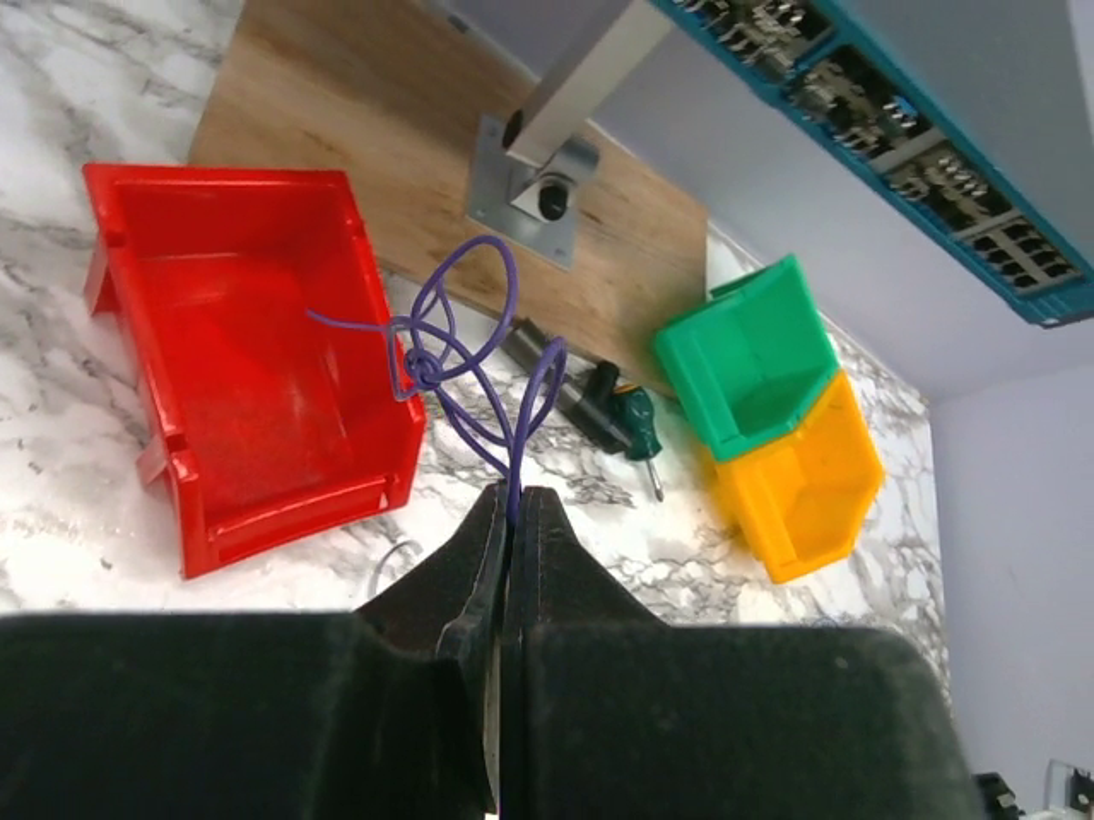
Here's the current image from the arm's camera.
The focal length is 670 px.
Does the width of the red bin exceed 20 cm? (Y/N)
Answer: N
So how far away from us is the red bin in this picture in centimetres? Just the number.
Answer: 37.3
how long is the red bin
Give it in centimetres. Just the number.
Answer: 18.0
